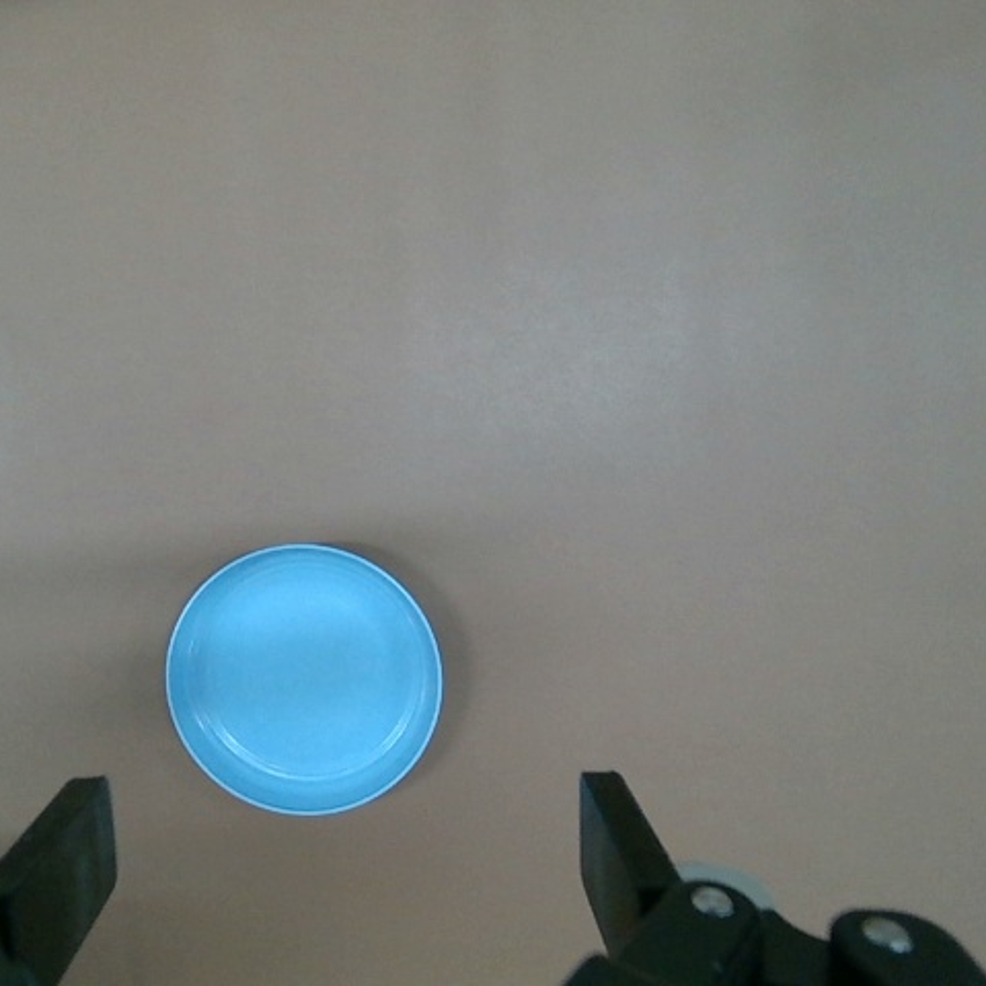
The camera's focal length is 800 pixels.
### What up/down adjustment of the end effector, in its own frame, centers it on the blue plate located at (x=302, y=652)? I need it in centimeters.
Down by 10.2 cm.

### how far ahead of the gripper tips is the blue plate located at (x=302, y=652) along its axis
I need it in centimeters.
41.0 cm.

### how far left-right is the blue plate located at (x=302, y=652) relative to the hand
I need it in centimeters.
Left by 5.7 cm.

